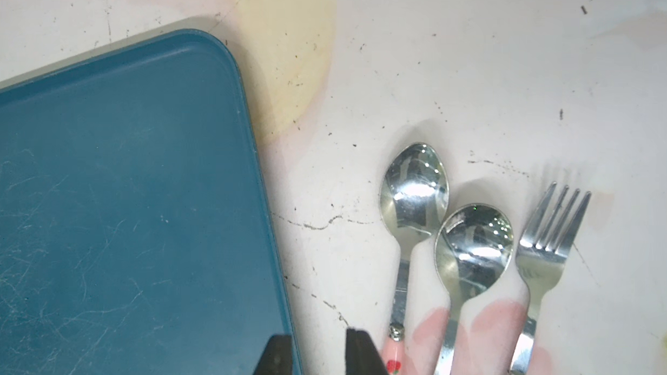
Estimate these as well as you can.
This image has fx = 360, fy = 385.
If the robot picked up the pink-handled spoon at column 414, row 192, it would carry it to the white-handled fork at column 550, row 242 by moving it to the right in the frame.
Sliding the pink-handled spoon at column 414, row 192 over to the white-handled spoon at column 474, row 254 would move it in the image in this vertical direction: down.
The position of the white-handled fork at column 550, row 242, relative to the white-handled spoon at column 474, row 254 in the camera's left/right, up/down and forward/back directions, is 4.7 centimetres right, 0.2 centimetres up and 1.5 centimetres forward.
